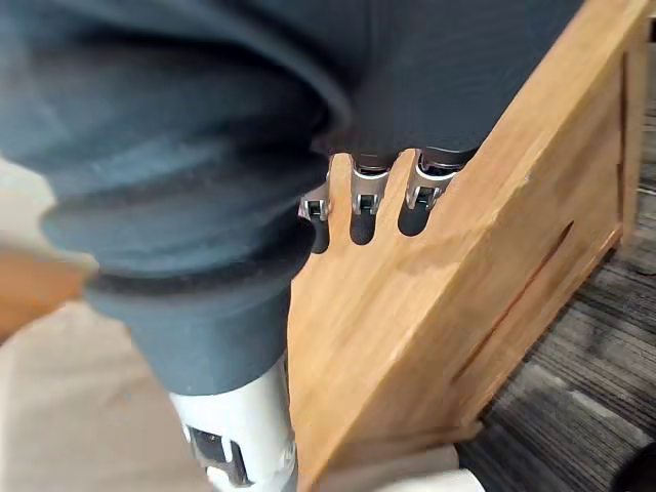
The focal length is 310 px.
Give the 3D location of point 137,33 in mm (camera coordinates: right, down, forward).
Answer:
(-24, -29, 40)

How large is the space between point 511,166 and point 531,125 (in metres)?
0.026

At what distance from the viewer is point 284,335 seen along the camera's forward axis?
0.076 meters

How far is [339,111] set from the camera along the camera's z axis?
0.063 metres

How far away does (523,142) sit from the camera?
0.179m

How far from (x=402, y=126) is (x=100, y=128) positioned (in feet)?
0.214

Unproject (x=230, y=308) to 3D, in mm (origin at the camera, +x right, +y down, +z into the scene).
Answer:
(-17, 9, 57)

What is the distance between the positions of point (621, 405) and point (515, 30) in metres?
0.609

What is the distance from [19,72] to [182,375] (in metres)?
0.056

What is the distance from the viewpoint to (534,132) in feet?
0.579

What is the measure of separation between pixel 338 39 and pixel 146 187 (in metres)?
0.038

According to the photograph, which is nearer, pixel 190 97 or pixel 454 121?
pixel 190 97

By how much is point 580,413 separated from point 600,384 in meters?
0.052

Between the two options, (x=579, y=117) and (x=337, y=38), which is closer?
(x=337, y=38)

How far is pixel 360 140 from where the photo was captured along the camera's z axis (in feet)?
0.276

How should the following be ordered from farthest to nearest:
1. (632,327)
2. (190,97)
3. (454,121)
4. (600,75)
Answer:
(632,327), (600,75), (454,121), (190,97)

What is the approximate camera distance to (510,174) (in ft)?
0.586

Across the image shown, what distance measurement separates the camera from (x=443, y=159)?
11.3 centimetres

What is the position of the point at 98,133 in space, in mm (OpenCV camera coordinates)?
(-30, -17, 42)

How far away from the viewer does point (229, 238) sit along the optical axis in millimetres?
54

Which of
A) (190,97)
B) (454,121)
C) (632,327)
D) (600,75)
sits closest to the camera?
(190,97)

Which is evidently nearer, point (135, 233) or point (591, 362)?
point (135, 233)

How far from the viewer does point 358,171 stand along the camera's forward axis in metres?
0.136
